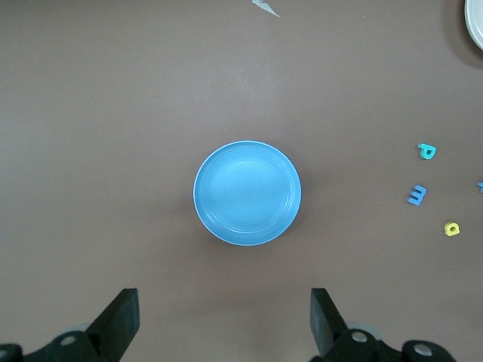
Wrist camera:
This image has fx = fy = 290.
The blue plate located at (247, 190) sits 55.5 cm from the camera.
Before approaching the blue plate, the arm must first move 1.6 cm to the right and 1.6 cm up.
